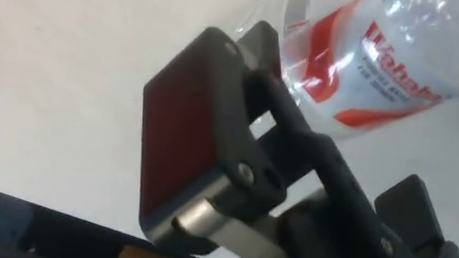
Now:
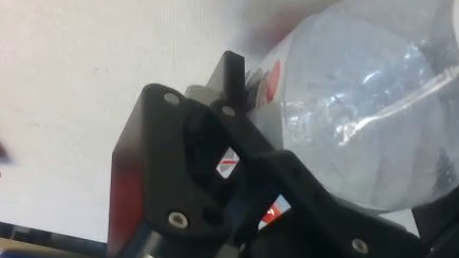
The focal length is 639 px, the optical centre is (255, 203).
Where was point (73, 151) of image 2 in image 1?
[66, 73]
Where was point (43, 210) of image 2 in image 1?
out of view
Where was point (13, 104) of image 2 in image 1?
[26, 0]
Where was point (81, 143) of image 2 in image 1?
[81, 62]
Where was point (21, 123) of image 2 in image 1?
[23, 28]
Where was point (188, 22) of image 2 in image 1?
out of view
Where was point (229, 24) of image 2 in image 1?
out of view
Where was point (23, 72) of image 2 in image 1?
out of view
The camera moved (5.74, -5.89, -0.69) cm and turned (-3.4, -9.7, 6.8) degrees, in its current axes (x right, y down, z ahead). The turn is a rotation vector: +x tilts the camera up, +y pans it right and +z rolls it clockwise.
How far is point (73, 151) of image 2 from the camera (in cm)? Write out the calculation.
In image 1: (66, 73)
Lens distortion: small
Without the rotation = (66, 73) rotated by (3.4, 9.7, -6.8) degrees = (161, 55)
Disparity in y = 55 - 151 = -96 px
Pixels from centre = 55 - 203 = -148 px
Depth = (focal length * move down - pixels from centre * move ahead) / disparity = (639 * (-5.89) - (-148) * (-0.69)) / (-96) = (-3763.71 - 102.12) / (-96) = -3865.83 / (-96) = 40.3 cm
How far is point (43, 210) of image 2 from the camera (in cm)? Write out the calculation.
In image 1: out of view, so can't triangulate
Depth ~ 58.3 cm
